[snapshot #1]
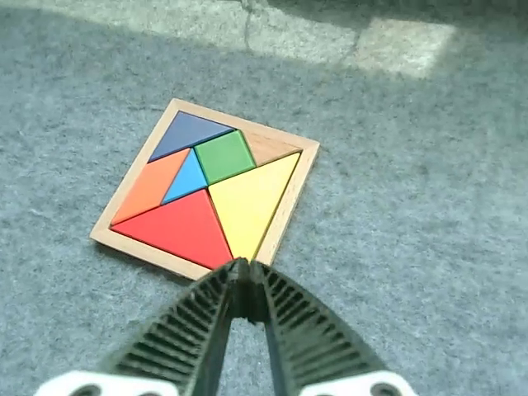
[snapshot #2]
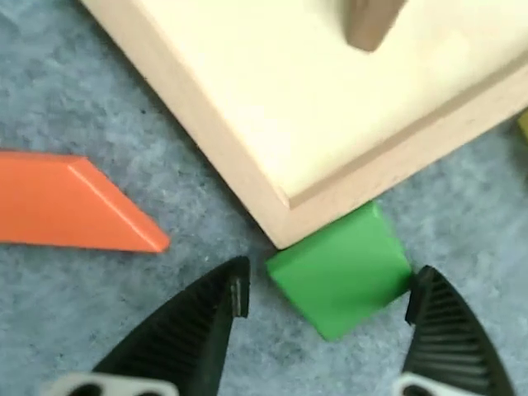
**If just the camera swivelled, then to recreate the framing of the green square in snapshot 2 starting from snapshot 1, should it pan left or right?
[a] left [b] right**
[a]

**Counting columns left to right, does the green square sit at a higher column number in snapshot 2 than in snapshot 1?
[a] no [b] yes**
[b]

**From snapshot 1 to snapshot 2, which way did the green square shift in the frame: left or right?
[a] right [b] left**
[a]

